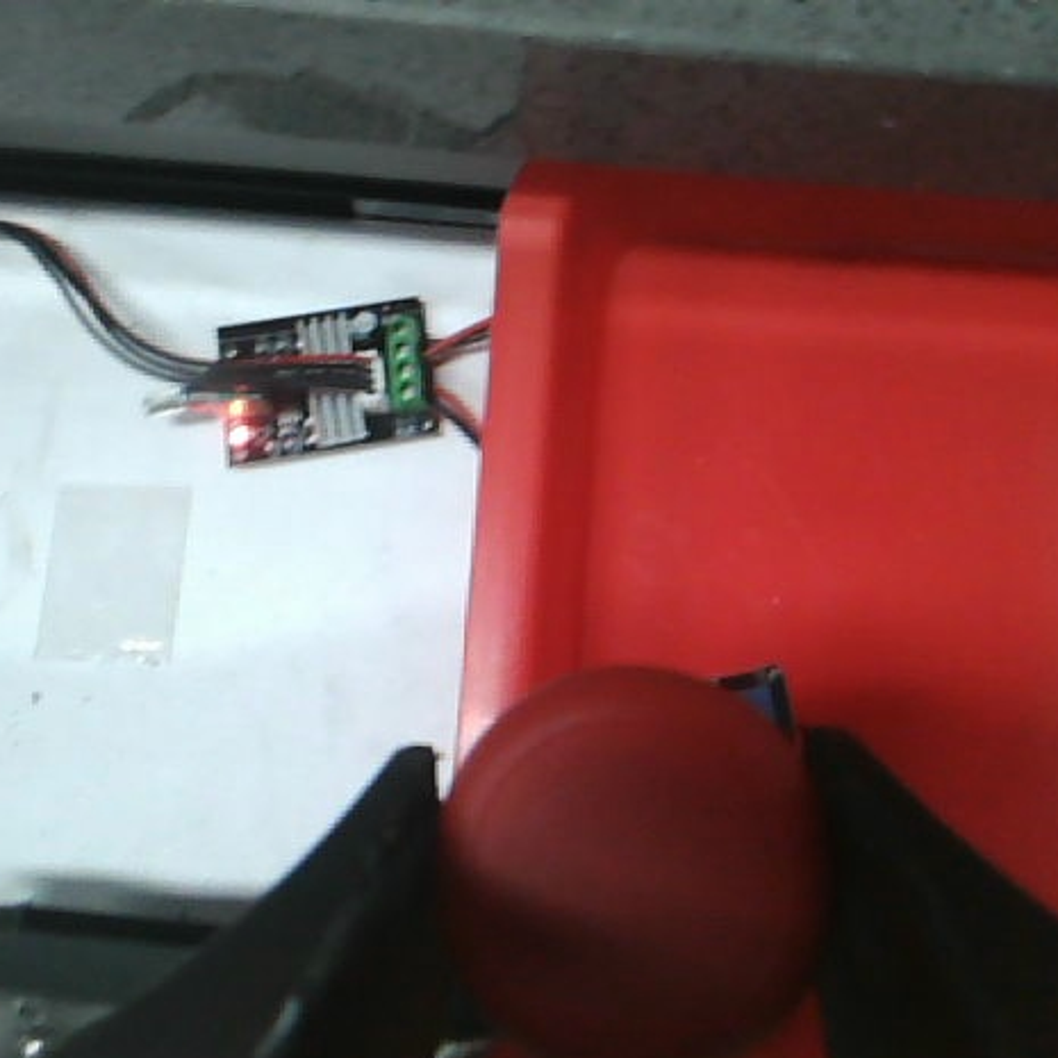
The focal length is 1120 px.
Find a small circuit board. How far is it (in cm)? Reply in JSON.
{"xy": [324, 381], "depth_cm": 26.0}
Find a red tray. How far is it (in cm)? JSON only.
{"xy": [995, 467], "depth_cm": 26.2}
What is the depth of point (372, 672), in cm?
25.6
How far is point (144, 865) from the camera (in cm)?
24.4
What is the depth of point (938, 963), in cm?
7.4
